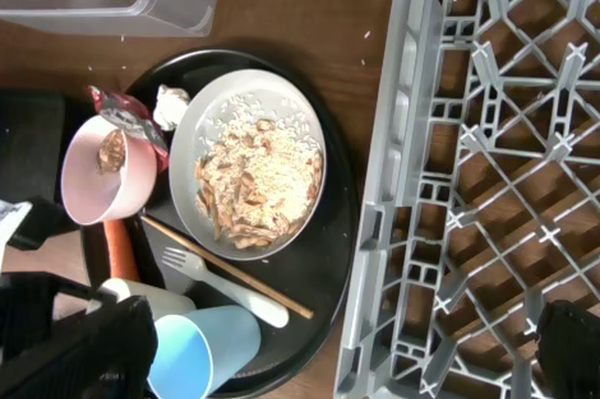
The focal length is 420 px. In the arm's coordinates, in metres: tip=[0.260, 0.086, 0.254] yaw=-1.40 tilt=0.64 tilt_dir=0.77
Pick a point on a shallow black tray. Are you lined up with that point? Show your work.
Shallow black tray: at (307, 270)
Spot straight below the gripper: (473, 238)
Offset right in the image ≈ -0.153 m
Offset up in the image ≈ -0.035 m
Image right, in the arm's axes = (cos(yaw), sin(yaw)) = (cos(-1.40), sin(-1.40)) = (0.170, -0.985)
Image up, in the arm's axes = (-sin(yaw), cos(yaw)) = (0.985, 0.170)
Move = offset right · image right + offset up · image up = -0.153 · (0.170, -0.985) + (-0.035) · (0.985, 0.170) = (-0.060, 0.145) m
New position = tip + move = (0.260, 0.086) + (-0.060, 0.145) = (0.200, 0.231) m
Distance to move = √((-0.060)² + 0.145²) = 0.157 m
Lined up (within 0.02 m)? 0.157 ≥ 0.02, so no
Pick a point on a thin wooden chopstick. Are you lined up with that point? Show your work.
Thin wooden chopstick: at (181, 240)
Spot straight below the gripper: (473, 238)
Offset right in the image ≈ -0.307 m
Offset up in the image ≈ -0.012 m
Image right, in the arm's axes = (cos(yaw), sin(yaw)) = (cos(-1.40), sin(-1.40)) = (0.170, -0.985)
Image up, in the arm's axes = (-sin(yaw), cos(yaw)) = (0.985, 0.170)
Move = offset right · image right + offset up · image up = -0.307 · (0.170, -0.985) + (-0.012) · (0.985, 0.170) = (-0.064, 0.300) m
New position = tip + move = (0.260, 0.086) + (-0.064, 0.300) = (0.196, 0.386) m
Distance to move = √((-0.064)² + 0.300²) = 0.307 m
Lined up (within 0.02 m)? 0.307 ≥ 0.02, so no
